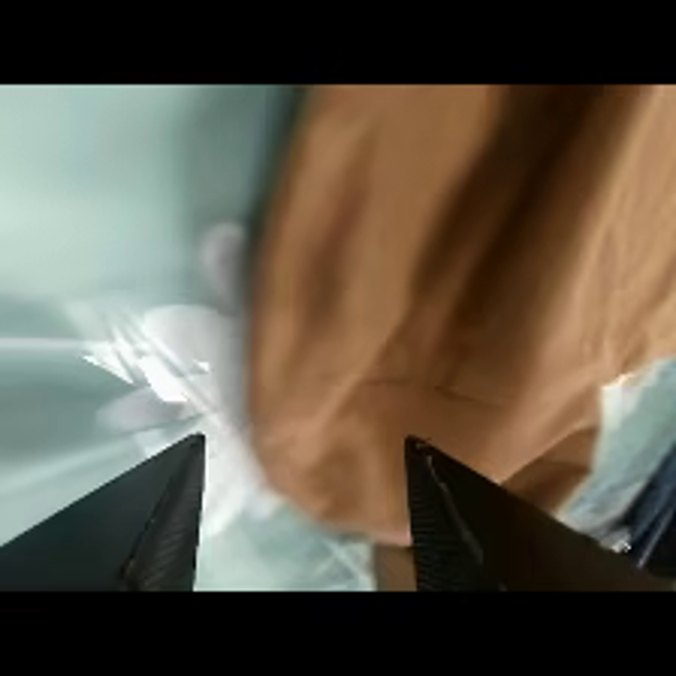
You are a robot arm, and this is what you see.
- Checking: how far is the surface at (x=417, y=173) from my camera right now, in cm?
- 19.4 centimetres
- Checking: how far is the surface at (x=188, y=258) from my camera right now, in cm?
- 15.4 centimetres
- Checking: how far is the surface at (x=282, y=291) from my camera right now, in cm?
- 18.2 centimetres
